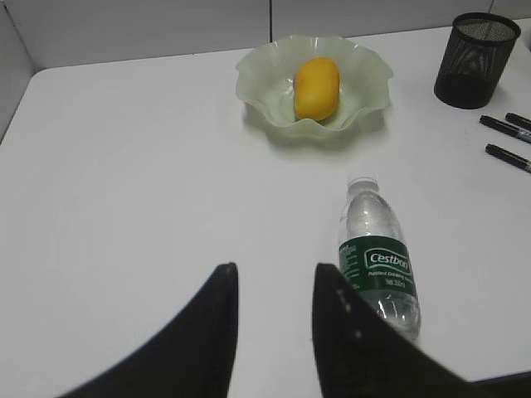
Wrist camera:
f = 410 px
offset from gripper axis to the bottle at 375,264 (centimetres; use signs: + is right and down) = +8.9, +11.3
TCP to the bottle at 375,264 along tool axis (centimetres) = 19.5
